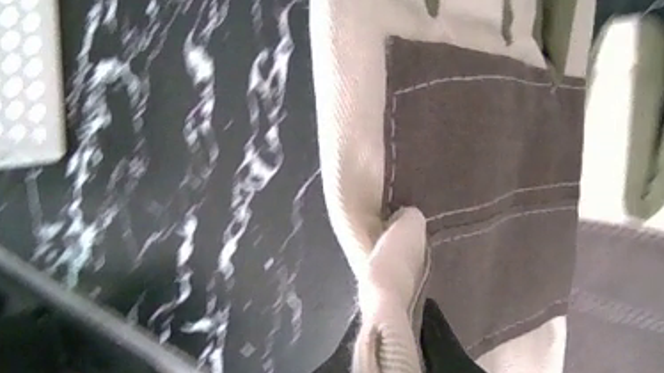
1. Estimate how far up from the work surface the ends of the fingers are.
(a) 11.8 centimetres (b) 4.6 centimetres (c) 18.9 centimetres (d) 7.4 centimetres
c
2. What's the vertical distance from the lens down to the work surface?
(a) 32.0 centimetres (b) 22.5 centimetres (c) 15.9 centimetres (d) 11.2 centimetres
a
